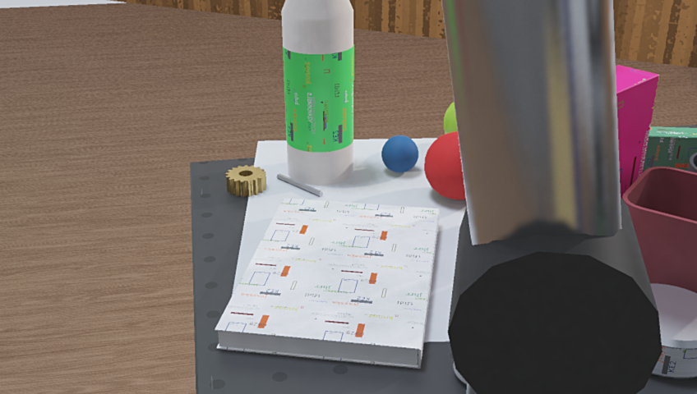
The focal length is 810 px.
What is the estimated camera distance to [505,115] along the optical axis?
0.994 ft

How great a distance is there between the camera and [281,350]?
2.075 feet

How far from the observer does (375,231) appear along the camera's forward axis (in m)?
0.772

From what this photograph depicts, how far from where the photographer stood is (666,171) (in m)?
0.736

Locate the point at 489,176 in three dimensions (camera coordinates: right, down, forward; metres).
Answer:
(0.055, -0.008, 0.321)

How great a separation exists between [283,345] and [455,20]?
0.385m

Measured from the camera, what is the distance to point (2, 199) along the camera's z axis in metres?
2.568

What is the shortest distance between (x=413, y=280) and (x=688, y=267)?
0.729 ft

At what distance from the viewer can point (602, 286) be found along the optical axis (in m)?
0.311

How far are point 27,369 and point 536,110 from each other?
174.2 cm

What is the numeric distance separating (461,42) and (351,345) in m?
0.362

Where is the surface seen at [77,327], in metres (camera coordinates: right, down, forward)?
(-0.646, 0.313, 1.943)

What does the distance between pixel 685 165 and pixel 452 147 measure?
252 millimetres

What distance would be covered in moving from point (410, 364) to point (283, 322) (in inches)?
4.08

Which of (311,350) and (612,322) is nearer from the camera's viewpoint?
(612,322)

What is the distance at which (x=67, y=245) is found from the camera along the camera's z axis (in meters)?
2.299

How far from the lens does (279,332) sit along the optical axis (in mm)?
627

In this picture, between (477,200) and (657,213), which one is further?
(657,213)

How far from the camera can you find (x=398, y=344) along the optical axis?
24.15 inches

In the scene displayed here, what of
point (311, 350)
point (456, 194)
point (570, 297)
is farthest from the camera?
point (456, 194)

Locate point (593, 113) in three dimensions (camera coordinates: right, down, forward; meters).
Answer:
(0.092, -0.031, 0.305)

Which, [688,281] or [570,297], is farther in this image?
[688,281]

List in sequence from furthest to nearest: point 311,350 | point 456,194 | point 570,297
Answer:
1. point 456,194
2. point 311,350
3. point 570,297
